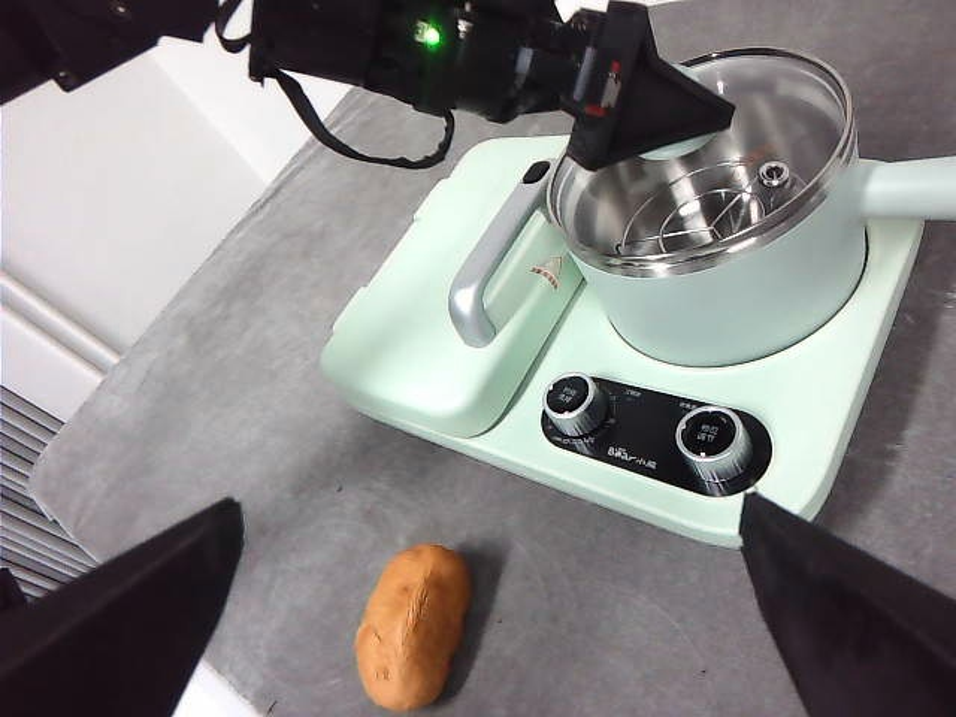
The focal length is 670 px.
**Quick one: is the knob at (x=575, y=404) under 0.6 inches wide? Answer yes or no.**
No.

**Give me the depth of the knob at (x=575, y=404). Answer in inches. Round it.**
15 inches.

